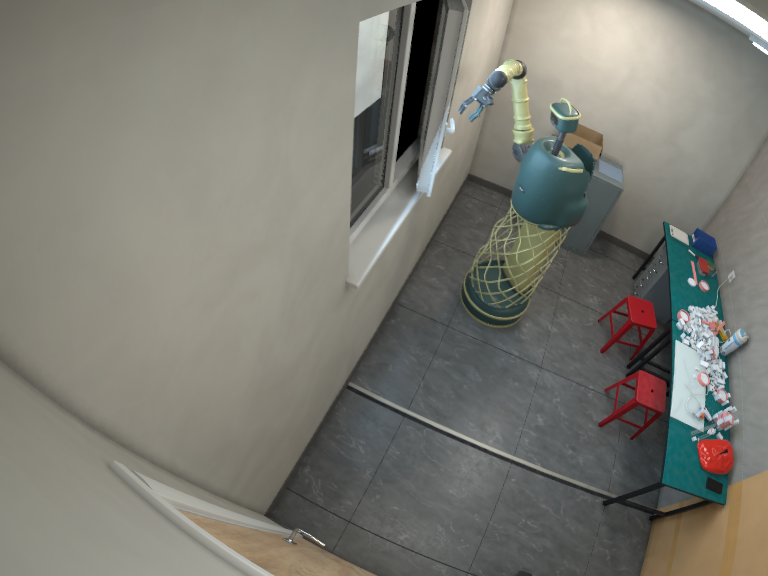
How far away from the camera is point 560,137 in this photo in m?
1.93

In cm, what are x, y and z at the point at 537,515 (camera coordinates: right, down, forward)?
(100.2, 148.6, 217.5)

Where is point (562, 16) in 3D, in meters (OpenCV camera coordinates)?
(1.459, -2.219, 2.498)

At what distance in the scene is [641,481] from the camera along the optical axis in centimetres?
230.1

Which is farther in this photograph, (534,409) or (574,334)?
(574,334)

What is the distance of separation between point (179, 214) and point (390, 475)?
2157 millimetres

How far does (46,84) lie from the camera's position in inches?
11.92

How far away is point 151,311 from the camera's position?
2.172 feet

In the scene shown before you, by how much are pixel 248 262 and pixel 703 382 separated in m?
2.70

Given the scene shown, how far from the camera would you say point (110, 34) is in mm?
349

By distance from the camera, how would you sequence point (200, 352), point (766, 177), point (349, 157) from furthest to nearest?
point (766, 177) > point (349, 157) > point (200, 352)

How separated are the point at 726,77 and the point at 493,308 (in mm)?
2854

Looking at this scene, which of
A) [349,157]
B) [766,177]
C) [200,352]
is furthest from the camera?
[766,177]

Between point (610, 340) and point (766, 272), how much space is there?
1.42 metres

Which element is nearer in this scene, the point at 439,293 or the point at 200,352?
the point at 200,352

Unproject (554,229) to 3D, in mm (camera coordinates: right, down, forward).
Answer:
(1058, -363, 2300)

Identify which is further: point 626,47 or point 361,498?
point 626,47

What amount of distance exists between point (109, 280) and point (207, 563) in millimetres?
455

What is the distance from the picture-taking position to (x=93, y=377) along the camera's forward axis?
55.9cm

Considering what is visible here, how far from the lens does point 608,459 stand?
241.4 cm

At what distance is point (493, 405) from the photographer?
2.65m

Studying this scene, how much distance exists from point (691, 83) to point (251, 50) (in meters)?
3.50

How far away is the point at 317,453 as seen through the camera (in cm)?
235.3
